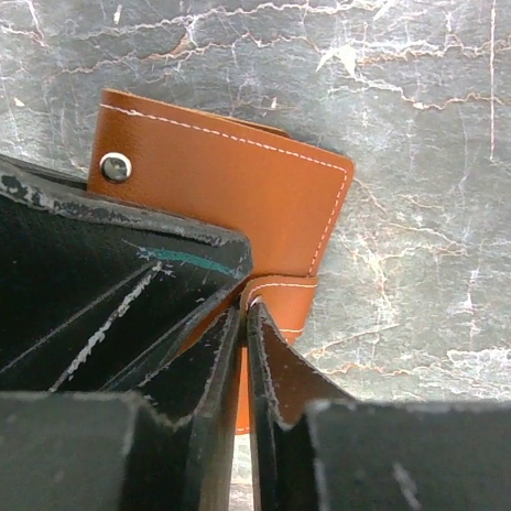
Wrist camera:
Operator: How far away from the fingertips is the small metal snap seen at (115, 163)?
1. 29 mm
2. 63 mm
Robot: 2
